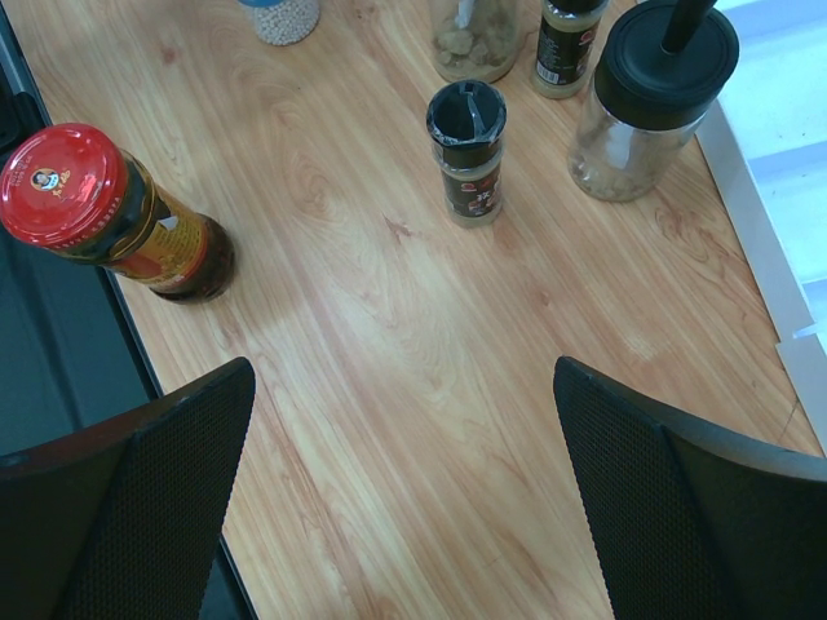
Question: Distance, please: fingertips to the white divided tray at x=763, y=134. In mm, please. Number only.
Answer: 330

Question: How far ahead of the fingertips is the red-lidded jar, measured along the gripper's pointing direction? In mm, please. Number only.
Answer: 113

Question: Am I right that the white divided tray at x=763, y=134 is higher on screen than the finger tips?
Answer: yes

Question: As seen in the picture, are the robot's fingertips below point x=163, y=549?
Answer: no

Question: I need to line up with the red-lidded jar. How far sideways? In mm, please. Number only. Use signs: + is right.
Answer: -157

